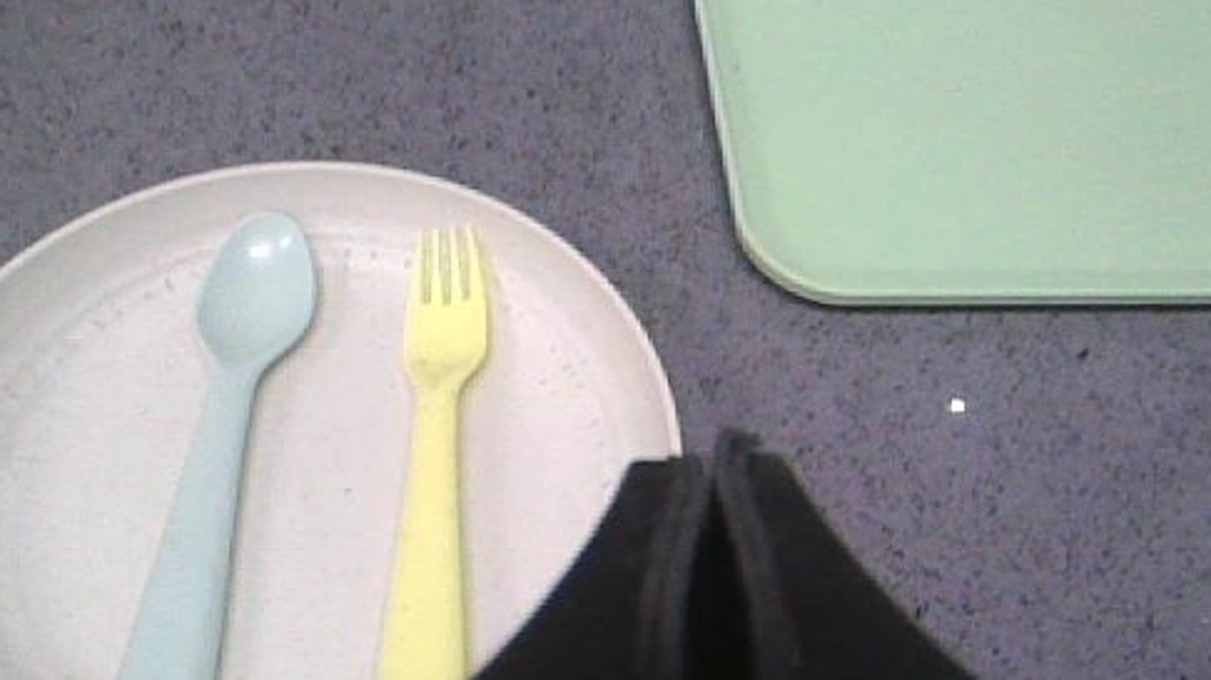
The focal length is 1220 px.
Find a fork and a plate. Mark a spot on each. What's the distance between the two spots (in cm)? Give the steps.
Fork: pixel (444, 320), depth ≈ 37.3 cm
Plate: pixel (51, 397), depth ≈ 34.1 cm
Offset across the image ≈ 10.3 cm
Depth offset = 37.3 − 34.1 = 3.2 cm
Straight-line distance = √(offset across the image² + depth offset²) = √(10.3² + 3.2²) = 10.8 cm
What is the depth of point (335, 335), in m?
0.372
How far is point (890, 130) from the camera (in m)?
0.461
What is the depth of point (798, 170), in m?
0.441
